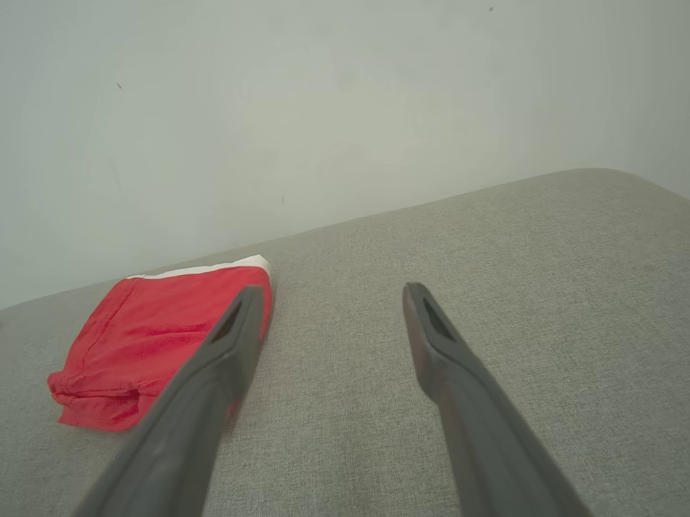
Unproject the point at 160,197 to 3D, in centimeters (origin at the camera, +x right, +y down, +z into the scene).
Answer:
(-34.0, -11.3, 65.6)

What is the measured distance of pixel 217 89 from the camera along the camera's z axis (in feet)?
1.88

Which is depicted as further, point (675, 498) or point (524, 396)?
point (524, 396)

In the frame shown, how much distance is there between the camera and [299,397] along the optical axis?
245mm

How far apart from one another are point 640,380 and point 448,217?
258mm

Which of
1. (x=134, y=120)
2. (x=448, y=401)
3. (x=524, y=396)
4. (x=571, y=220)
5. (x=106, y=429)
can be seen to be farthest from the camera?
(x=134, y=120)

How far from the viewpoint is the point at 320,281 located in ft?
1.17

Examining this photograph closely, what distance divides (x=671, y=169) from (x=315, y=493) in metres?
0.79

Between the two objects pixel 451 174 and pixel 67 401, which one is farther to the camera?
pixel 451 174

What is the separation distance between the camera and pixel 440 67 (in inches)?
21.80

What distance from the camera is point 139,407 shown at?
0.23 meters

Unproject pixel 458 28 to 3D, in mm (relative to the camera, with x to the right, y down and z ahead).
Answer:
(166, -336, 530)

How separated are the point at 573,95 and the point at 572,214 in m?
0.32

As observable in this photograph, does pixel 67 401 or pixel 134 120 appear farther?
pixel 134 120

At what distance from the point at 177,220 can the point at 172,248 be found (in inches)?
2.56

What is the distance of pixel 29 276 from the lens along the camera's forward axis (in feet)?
2.44

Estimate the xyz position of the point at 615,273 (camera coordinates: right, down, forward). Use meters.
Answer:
(0.214, 0.012, 0.272)

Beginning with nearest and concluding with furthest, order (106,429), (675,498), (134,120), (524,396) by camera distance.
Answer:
(675,498) < (524,396) < (106,429) < (134,120)

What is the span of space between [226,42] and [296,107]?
0.437 ft

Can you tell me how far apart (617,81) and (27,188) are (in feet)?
3.40

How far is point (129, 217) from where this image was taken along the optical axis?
0.68 meters

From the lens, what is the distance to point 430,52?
54.5 centimetres

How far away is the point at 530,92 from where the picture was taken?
566 mm
